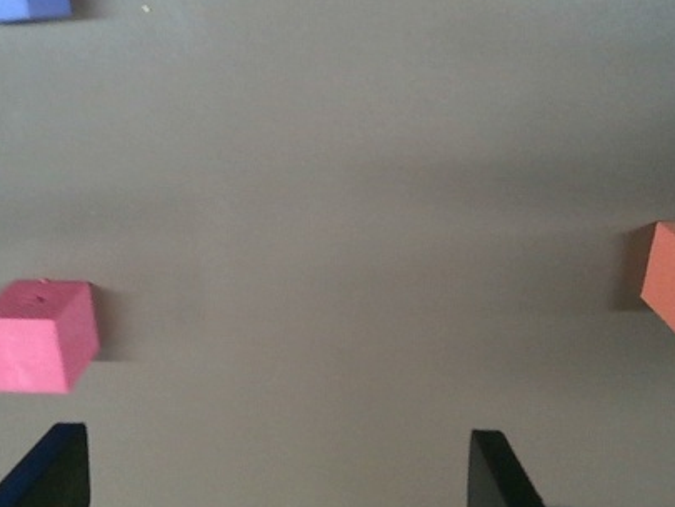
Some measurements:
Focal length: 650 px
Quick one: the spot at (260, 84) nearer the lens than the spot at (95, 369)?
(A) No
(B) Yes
B

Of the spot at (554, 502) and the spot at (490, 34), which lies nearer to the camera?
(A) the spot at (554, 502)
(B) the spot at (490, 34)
B

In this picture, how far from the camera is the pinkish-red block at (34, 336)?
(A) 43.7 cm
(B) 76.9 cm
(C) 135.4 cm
A

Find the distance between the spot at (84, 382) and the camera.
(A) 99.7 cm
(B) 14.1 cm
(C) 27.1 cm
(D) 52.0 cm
D

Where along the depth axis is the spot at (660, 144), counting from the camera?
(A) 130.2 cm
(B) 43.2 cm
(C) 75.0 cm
B

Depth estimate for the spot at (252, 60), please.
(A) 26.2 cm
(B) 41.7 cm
B

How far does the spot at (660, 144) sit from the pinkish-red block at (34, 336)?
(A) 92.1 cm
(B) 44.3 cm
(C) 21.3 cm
B

